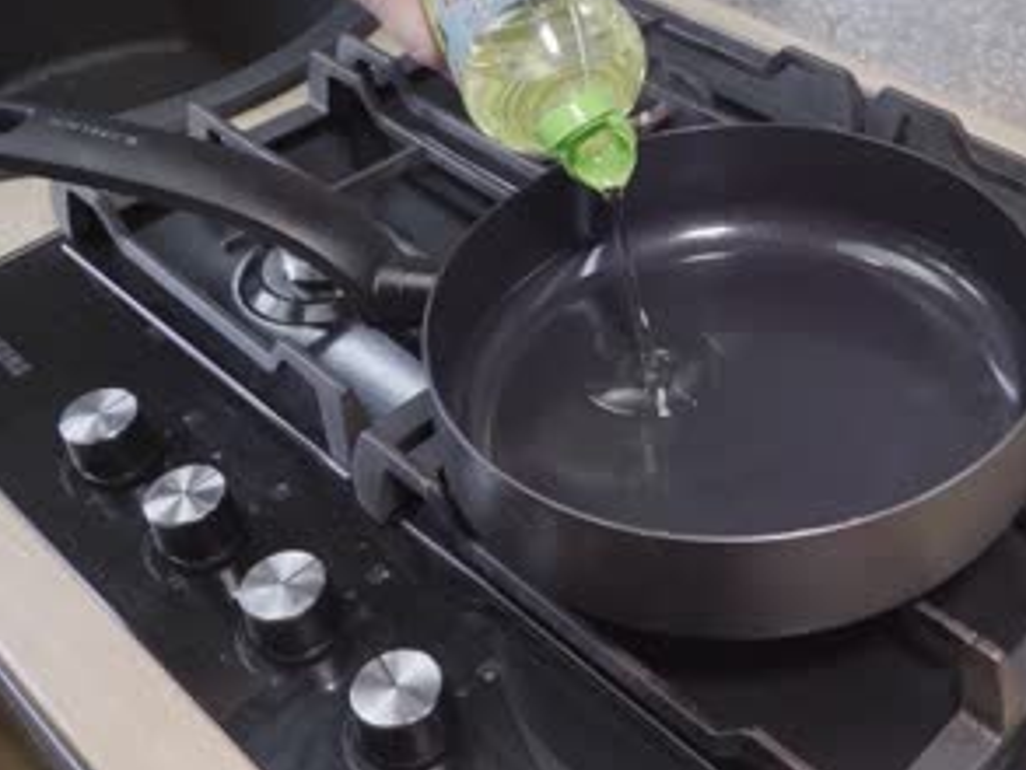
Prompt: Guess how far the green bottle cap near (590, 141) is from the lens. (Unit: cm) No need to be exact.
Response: About 80 cm.

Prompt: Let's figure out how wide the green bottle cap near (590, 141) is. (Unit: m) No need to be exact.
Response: 0.03 m

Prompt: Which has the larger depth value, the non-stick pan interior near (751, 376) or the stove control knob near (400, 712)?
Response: The non-stick pan interior sits farther back.

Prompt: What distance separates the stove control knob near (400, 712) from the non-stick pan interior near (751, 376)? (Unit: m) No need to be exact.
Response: Approximately 0.21 m.

